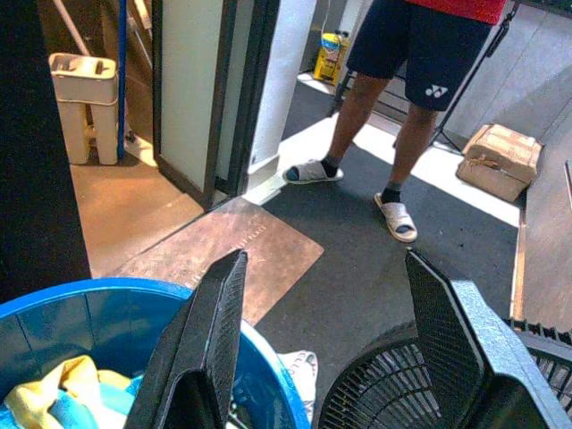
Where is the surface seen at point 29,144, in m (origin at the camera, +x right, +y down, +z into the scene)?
(-0.251, -0.066, 0.351)

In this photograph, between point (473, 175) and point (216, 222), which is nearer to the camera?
point (216, 222)

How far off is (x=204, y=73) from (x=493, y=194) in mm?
1398

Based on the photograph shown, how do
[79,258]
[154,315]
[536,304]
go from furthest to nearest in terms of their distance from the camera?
[536,304] > [79,258] > [154,315]

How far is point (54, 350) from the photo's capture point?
33.5 centimetres

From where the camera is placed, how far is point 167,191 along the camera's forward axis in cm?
122.3

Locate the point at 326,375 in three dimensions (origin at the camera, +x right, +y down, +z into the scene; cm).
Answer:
(9.5, 38.6, 85.1)

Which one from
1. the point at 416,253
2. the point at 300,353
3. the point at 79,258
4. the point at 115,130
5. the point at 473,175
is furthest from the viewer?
the point at 473,175

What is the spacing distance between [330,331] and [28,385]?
723mm

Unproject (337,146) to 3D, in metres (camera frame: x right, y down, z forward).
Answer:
(0.192, -0.246, 1.360)

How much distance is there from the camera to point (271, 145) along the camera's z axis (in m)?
1.295

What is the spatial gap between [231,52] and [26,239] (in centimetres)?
69.3

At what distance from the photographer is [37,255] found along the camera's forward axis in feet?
1.391

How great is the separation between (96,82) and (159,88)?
0.614ft

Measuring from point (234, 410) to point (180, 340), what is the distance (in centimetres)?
32.9

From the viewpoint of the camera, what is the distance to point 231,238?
3.651 ft

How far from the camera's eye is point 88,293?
31.8 cm

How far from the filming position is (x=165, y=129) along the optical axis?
1183 mm

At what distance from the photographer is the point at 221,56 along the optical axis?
0.914 metres

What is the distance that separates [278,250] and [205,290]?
40.63 inches

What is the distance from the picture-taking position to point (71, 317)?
1.060 feet

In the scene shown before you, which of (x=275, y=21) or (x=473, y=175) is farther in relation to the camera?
(x=473, y=175)

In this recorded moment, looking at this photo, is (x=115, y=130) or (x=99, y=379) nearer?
(x=99, y=379)
